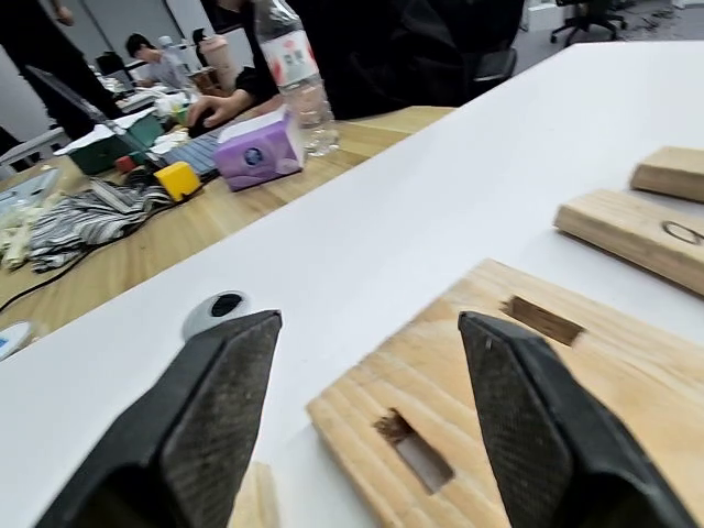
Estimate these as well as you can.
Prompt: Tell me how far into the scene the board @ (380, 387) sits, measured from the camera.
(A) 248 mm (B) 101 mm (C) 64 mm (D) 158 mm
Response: (D) 158 mm

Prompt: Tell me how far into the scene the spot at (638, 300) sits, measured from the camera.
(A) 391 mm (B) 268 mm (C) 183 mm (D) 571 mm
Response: (C) 183 mm

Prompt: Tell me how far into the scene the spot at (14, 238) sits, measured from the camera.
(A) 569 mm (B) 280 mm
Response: (A) 569 mm

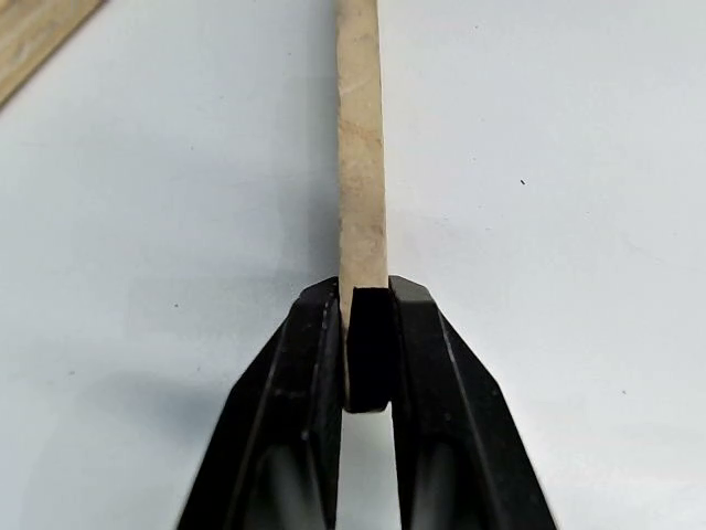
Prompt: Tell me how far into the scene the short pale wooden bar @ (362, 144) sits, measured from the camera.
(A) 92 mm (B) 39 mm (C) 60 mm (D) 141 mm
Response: (A) 92 mm

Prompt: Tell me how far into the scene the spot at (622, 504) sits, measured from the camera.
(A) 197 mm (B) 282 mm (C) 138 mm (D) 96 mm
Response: (D) 96 mm

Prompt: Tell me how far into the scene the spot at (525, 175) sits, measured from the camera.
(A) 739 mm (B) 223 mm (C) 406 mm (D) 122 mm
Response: (D) 122 mm

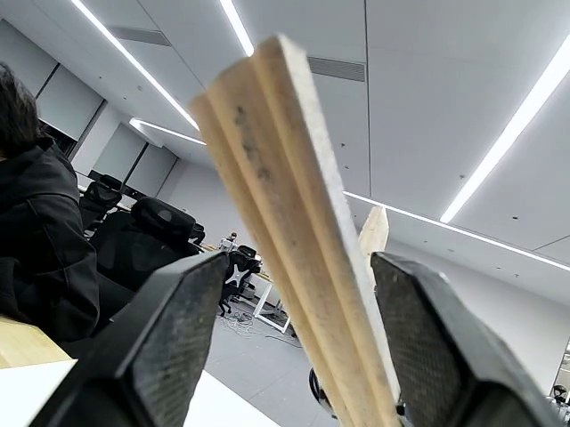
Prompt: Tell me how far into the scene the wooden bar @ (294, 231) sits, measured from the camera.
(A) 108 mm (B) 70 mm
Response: (A) 108 mm

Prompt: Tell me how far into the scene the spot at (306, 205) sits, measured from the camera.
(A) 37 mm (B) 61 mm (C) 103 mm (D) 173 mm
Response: (C) 103 mm

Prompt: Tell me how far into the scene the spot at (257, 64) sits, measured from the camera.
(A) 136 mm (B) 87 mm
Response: (B) 87 mm

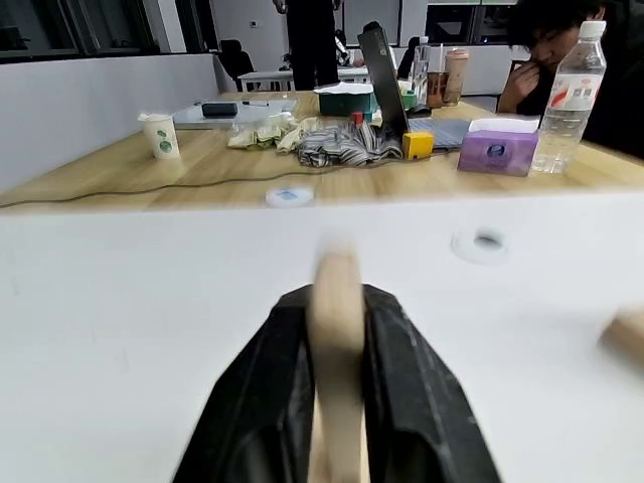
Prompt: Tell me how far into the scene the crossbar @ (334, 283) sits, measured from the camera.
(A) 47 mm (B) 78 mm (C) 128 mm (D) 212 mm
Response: (B) 78 mm

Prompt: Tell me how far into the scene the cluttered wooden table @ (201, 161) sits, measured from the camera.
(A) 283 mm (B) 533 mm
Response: (B) 533 mm

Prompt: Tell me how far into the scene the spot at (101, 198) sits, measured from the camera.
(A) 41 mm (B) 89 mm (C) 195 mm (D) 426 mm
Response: (D) 426 mm

